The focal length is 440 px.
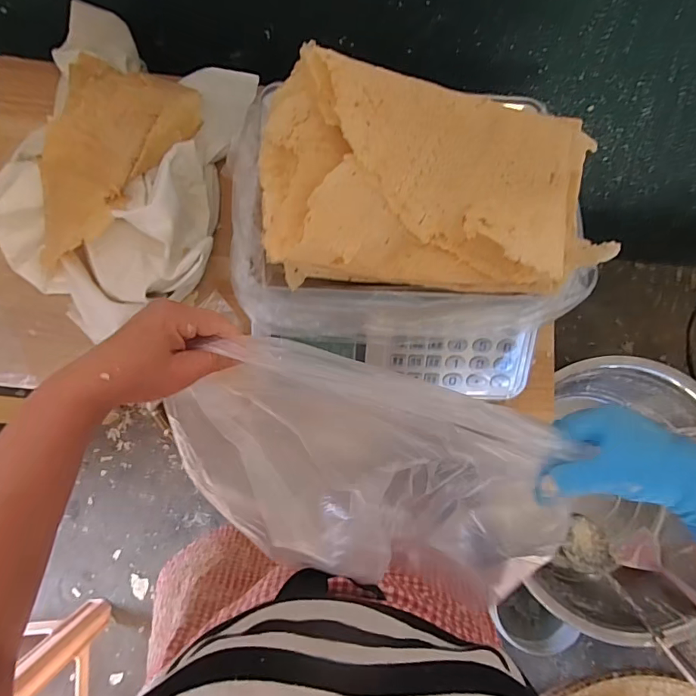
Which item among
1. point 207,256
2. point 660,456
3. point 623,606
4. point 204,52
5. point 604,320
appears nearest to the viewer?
point 660,456

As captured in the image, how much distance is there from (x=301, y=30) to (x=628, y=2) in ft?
1.48

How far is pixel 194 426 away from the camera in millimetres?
348

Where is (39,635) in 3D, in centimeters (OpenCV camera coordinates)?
(-72.1, 67.3, 103.9)

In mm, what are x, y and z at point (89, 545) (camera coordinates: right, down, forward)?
(-718, 548, 1235)

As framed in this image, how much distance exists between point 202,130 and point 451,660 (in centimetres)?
63.3

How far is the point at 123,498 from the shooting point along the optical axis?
123.9 cm

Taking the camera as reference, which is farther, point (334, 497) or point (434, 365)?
point (434, 365)

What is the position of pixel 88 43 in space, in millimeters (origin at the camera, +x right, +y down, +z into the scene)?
(-355, -417, 608)

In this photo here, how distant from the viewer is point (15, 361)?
1.855 ft

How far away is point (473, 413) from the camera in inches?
13.47

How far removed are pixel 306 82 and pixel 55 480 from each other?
1.226 ft

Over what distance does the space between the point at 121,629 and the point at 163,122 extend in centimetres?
127.6

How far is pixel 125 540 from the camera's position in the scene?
1.23 metres

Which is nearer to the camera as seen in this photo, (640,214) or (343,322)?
(343,322)

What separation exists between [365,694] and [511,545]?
0.519 ft

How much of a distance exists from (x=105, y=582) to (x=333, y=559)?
1187mm

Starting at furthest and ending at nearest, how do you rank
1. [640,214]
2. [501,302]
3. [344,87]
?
[640,214]
[501,302]
[344,87]

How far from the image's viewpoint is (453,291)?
1.436 ft

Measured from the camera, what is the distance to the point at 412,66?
0.70 metres

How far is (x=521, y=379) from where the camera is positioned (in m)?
0.54

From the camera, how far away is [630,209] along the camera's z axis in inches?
43.52
